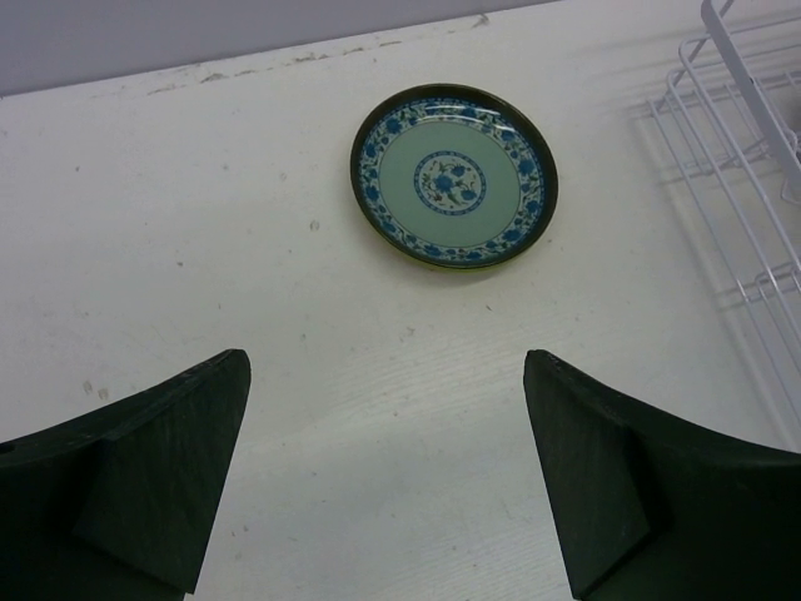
Which is closer to the gripper's jaws: the small teal-patterned plate at 454,172, or the dish rack at 724,172? Answer in JSON. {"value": "small teal-patterned plate"}
